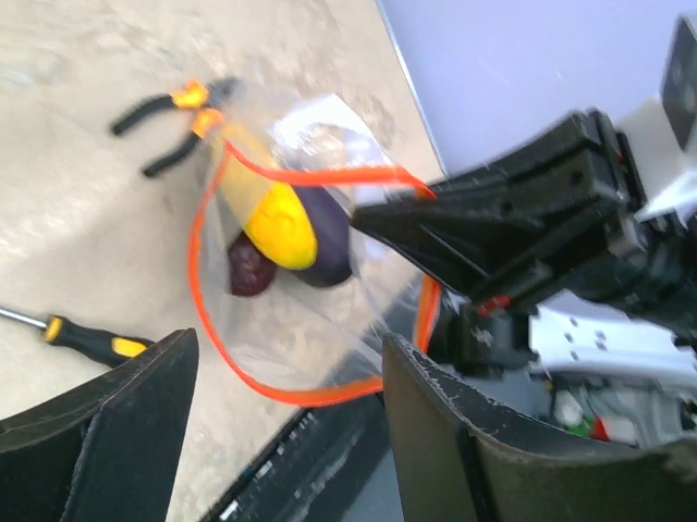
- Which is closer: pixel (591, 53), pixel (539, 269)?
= pixel (539, 269)
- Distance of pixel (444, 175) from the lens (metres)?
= 0.734
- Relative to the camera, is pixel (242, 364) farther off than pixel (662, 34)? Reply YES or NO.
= NO.
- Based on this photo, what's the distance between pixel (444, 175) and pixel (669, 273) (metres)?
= 0.510
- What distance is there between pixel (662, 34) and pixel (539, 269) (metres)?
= 0.500
